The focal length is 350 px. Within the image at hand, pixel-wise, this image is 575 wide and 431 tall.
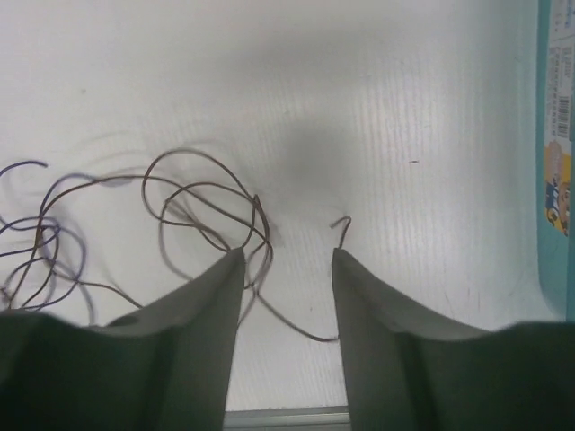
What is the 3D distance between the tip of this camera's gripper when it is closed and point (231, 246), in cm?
11.1

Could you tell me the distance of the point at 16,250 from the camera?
0.275 m

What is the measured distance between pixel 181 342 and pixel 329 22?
206mm

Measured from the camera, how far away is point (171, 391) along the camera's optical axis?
6.4cm

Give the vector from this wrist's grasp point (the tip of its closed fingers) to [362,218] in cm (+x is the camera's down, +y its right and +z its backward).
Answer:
(-1.6, 4.8, -8.5)

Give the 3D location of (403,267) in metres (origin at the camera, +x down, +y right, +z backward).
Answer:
(0.035, 0.075, -0.240)

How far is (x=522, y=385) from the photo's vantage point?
0.113ft

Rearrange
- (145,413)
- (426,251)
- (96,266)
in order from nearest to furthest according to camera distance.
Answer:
(145,413), (426,251), (96,266)

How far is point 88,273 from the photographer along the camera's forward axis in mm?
274

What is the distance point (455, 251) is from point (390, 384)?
0.621ft

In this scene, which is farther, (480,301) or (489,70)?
(480,301)

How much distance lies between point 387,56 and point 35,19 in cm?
23.3

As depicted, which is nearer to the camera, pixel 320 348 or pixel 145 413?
pixel 145 413

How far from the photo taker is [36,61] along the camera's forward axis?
0.791ft

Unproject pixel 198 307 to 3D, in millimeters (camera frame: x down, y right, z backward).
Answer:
(23, -23, -86)

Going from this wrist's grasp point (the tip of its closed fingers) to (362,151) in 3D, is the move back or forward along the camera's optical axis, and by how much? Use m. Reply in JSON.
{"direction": "forward", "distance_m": 0.076}

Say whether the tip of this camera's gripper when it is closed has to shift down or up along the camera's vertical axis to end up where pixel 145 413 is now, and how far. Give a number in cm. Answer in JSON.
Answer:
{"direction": "down", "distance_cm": 1.7}

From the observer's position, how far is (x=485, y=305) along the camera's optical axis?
242 millimetres

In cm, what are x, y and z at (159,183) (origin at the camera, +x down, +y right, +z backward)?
(-2.3, -9.5, -25.0)

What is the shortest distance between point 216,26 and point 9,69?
15.2 cm

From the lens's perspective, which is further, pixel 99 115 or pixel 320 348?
pixel 320 348

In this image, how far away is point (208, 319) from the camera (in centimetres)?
9.1

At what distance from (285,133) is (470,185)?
12.2cm

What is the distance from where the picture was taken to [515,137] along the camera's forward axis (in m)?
0.212

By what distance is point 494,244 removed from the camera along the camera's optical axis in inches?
9.04

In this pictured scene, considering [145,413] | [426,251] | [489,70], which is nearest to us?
[145,413]

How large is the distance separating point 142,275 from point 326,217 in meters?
0.149
